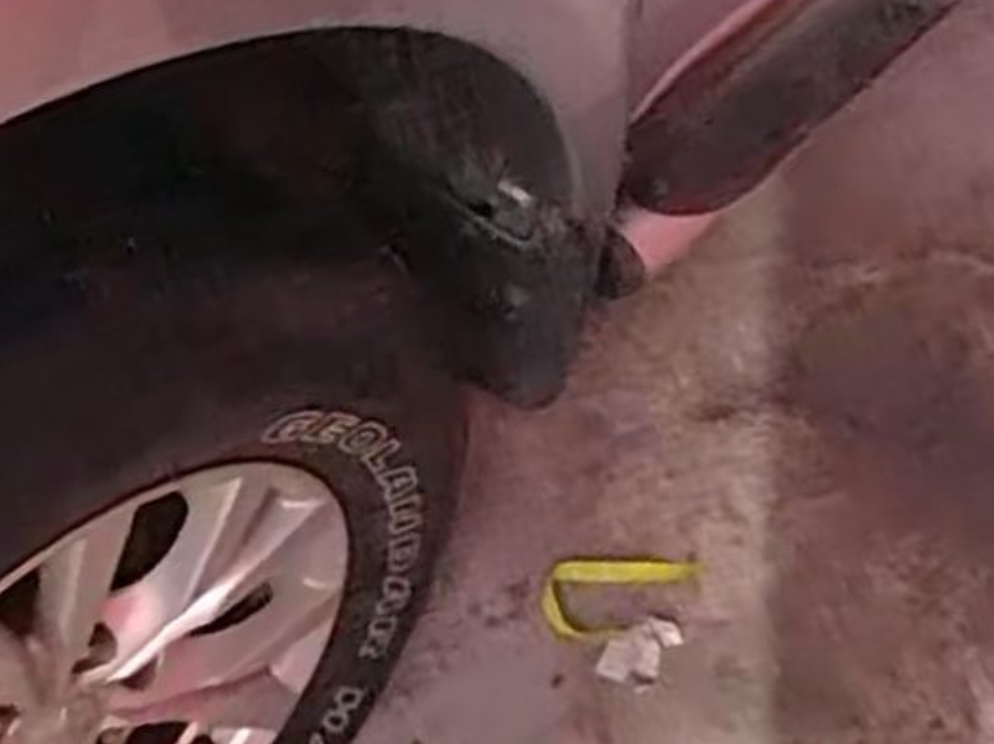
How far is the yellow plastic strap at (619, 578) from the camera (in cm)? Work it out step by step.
Endpoints: (544, 581), (695, 581)
Actual span ~ 15.3 cm
Apparent span = 695 - 544 = 151 px
Focal length ~ 1320 px
Distance from the camera = focal length * actual span / apparent span = 1320 * 15.3 / 151 = 133.7 cm
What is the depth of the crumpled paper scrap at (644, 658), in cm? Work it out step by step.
Endpoints: (661, 617), (613, 684)
Actual span ~ 8.0 cm
Apparent span = sqrt((661 - 613)**2 + (684 - 617)**2) = 82 px
Distance from the camera = focal length * actual span / apparent span = 1320 * 8.0 / 82 = 128.8 cm
